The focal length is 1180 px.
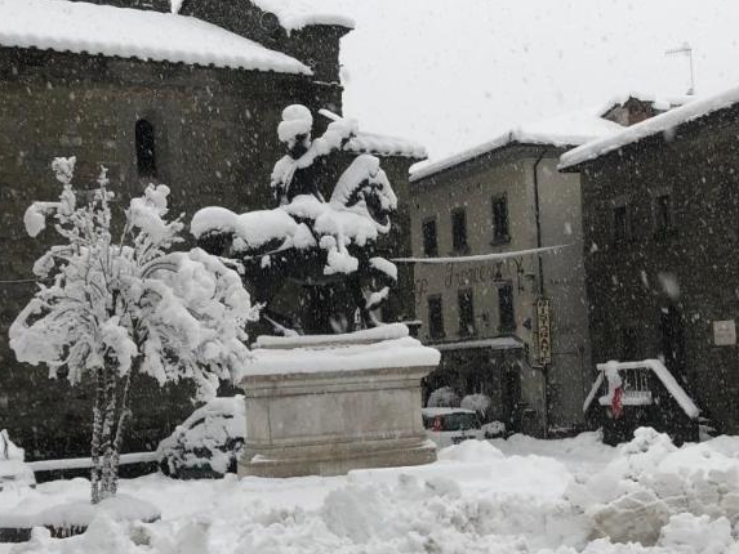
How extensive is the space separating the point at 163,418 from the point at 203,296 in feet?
34.8

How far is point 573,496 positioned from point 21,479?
1157 centimetres

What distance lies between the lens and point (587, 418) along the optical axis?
32.1 m

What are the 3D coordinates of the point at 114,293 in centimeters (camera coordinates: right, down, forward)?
(-320, 22, 1534)

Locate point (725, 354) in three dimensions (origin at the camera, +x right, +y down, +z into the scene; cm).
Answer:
(831, 180, 2685)

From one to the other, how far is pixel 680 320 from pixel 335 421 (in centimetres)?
1430

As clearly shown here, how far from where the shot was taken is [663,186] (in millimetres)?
29157

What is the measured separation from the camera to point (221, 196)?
1077 inches

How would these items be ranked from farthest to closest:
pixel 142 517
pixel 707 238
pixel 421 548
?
pixel 707 238 > pixel 142 517 > pixel 421 548

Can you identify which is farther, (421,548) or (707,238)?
(707,238)

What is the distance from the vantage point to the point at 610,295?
31.4 meters

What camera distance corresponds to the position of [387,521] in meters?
10.1

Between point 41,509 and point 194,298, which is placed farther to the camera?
point 194,298

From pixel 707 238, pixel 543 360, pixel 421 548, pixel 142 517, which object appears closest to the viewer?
pixel 421 548

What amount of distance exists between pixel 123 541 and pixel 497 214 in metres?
28.3

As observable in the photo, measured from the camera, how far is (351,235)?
59.5 feet

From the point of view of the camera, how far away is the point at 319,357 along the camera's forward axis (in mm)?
17253

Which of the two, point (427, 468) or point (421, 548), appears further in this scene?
point (427, 468)

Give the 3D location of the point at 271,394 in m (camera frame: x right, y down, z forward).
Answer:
(-1.39, 1.69, 16.98)

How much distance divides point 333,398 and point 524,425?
60.6 ft

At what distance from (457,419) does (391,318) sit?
3.56 m

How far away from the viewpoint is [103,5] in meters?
30.7

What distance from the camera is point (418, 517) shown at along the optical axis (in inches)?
401
